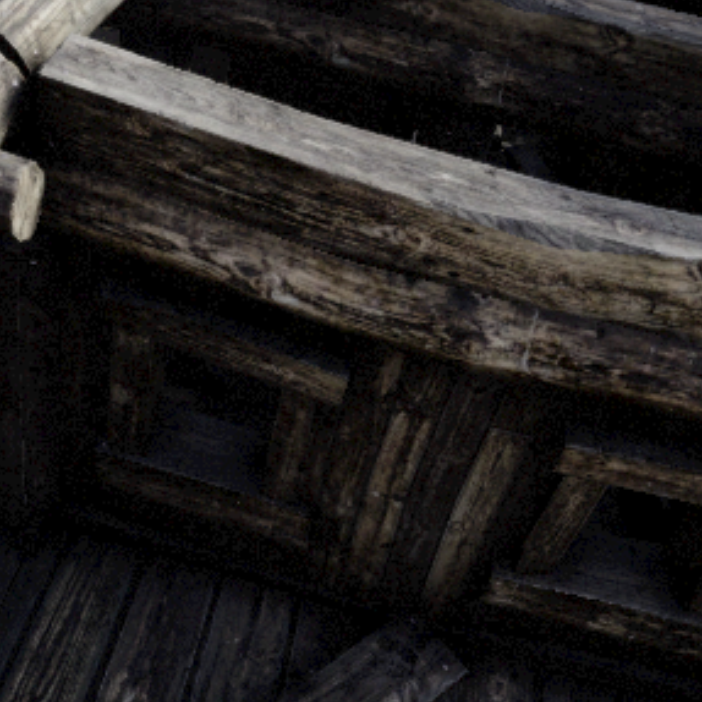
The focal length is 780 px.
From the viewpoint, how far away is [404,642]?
5.03m

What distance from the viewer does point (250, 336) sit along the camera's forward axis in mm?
3892

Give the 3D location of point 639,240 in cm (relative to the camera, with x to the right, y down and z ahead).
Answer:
(115, -46, 342)

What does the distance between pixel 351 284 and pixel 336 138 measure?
0.65 metres

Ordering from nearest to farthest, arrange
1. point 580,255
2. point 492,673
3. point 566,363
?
point 580,255
point 566,363
point 492,673

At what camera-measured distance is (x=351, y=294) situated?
11.7 ft

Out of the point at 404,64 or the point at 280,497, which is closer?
the point at 280,497

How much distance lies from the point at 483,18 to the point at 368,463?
2.97m

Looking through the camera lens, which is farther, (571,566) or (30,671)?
(571,566)

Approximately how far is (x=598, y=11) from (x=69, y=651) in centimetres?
518

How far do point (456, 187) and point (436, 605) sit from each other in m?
2.82

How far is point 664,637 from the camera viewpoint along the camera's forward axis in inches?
191

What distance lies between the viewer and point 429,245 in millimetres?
3432

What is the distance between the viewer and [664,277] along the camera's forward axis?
11.3 feet

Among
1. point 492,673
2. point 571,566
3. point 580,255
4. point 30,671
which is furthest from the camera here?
point 492,673

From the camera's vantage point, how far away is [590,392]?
378 centimetres

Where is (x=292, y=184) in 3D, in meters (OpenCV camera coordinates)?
(-0.26, -0.71, 3.30)

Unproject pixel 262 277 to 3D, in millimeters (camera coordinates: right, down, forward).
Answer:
(-416, -342, 3537)

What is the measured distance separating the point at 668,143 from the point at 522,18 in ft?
4.30

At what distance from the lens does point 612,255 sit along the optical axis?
3397mm

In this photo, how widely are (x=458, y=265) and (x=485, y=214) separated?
26cm

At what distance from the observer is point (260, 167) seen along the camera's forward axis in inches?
128

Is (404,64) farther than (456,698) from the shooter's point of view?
Yes
